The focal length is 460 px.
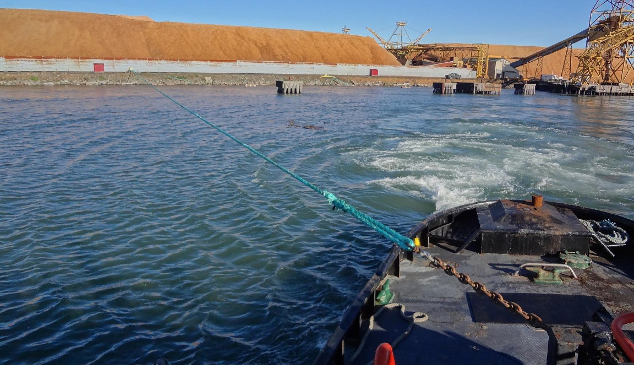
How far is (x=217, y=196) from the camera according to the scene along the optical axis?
38.3 feet

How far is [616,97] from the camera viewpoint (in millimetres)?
54906

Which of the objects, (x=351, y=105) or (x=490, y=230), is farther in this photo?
(x=351, y=105)

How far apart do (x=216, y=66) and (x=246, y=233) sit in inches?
2156

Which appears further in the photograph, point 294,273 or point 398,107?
point 398,107

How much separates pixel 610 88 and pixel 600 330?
63915mm

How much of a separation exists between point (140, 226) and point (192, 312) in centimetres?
362

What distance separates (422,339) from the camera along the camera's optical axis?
170 inches

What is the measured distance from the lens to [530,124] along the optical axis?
2742 centimetres

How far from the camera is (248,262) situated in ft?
26.5

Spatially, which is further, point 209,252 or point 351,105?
point 351,105

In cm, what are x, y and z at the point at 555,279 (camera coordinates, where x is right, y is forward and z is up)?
(272, 522, -110)

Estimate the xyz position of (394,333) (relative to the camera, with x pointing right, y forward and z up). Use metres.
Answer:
(0.77, 4.50, -1.49)

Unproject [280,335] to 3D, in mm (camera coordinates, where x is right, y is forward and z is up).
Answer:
(-477, 6020, -2018)

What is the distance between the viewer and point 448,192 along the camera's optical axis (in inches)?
493

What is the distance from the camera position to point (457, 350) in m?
4.13

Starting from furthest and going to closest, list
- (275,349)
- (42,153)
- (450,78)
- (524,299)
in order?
(450,78) → (42,153) → (275,349) → (524,299)

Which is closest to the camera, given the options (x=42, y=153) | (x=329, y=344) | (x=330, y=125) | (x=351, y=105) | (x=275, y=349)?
(x=329, y=344)

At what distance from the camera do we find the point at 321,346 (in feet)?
19.0

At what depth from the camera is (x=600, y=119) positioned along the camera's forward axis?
3091cm

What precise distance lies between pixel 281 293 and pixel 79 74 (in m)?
50.6

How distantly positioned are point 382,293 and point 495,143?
17.3 meters

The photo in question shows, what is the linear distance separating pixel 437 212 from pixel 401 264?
1442mm
